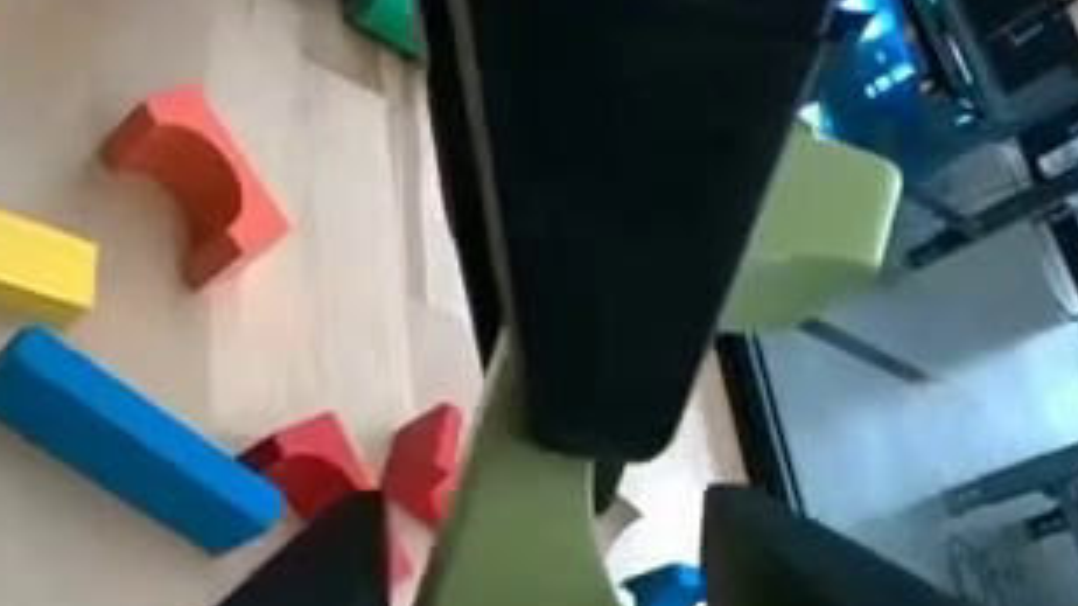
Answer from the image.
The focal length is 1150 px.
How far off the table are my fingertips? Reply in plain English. The drop is 9 inches.
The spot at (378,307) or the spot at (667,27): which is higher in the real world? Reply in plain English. The spot at (667,27) is higher.
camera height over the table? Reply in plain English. It's 11 inches up.
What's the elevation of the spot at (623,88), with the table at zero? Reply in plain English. Its height is 10 inches.
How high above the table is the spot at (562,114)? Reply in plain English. It's 10 inches up.
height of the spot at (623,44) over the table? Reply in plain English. Its height is 10 inches.
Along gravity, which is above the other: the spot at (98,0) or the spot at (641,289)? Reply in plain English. It's the spot at (641,289).
